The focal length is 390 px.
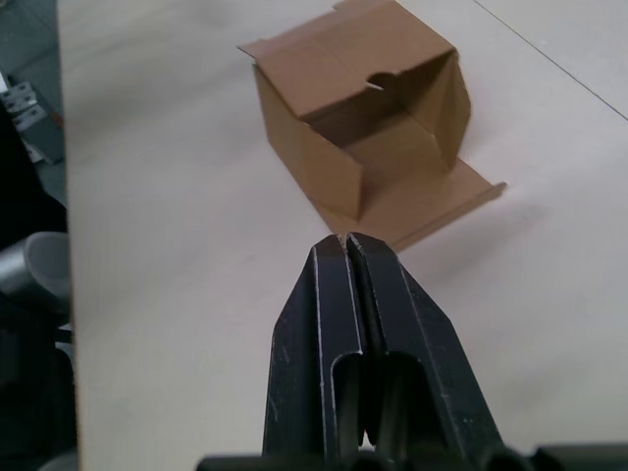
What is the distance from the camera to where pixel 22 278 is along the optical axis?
1.262ft

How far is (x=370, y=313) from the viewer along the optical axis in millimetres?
65

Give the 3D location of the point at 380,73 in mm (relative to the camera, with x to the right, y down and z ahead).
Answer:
(37, -89, 214)

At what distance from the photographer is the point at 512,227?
23.1 centimetres

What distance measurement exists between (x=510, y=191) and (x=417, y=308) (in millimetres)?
208

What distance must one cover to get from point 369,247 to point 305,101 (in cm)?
15.0

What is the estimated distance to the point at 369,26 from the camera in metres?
0.233

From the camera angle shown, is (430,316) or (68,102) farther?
(68,102)

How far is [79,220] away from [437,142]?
26.7 cm

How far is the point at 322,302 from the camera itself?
0.066m

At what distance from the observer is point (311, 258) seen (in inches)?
3.08

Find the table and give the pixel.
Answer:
(461, 285)

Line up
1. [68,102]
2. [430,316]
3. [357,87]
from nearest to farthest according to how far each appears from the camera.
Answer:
[430,316], [357,87], [68,102]

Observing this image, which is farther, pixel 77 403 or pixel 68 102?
pixel 68 102

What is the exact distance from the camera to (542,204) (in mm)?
235

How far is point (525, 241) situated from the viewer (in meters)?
0.226

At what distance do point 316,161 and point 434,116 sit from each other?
0.294 ft

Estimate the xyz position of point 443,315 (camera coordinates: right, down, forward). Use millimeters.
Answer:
(23, 15, 68)
